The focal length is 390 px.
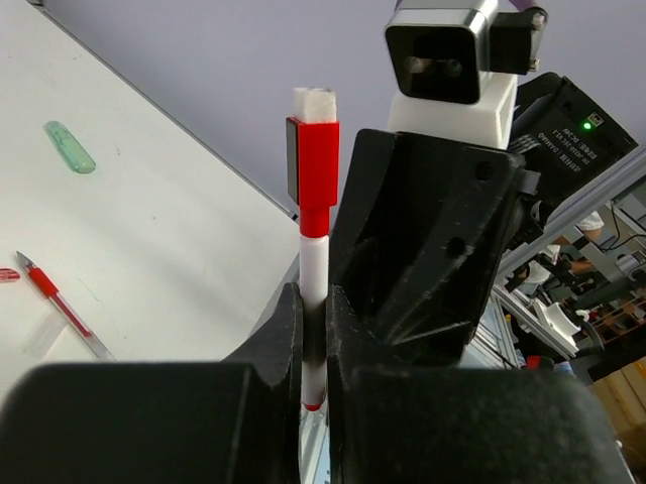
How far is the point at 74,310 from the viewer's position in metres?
0.356

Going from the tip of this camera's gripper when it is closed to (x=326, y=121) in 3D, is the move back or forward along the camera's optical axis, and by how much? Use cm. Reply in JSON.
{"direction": "back", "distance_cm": 5.0}

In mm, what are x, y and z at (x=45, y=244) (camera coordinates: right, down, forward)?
(-276, -1, 385)

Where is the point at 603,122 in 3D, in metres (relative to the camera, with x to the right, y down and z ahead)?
(0.145, -0.064, 0.203)

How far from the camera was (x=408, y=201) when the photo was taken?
0.189 m

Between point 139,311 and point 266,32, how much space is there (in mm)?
541

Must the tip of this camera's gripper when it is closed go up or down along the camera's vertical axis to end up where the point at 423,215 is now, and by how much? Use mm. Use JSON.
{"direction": "up", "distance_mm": 34}

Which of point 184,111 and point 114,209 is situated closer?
point 114,209

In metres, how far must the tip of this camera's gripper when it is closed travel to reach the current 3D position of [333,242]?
0.038

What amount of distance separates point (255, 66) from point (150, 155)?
273 millimetres

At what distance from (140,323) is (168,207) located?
19.7 centimetres

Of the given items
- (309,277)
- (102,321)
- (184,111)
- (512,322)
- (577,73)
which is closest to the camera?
(309,277)

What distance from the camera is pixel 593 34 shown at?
23.87 inches

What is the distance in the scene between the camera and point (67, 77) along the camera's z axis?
58.8cm

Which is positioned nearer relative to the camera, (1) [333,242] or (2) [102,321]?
(1) [333,242]

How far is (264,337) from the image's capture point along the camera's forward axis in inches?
3.71

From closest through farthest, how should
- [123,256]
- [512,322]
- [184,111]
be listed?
1. [123,256]
2. [184,111]
3. [512,322]

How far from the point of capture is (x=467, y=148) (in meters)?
0.162

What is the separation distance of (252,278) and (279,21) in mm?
459

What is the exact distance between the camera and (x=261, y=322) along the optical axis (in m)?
0.501

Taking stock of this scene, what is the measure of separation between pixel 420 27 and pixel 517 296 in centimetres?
131.7

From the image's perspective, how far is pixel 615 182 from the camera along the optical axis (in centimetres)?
68.2

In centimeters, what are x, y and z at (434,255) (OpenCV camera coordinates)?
(4.4, 0.4, 15.9)

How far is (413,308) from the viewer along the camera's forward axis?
0.153 meters

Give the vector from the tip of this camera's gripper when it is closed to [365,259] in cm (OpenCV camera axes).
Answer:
(2.1, -1.3, 3.3)

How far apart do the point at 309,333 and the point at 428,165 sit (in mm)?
98
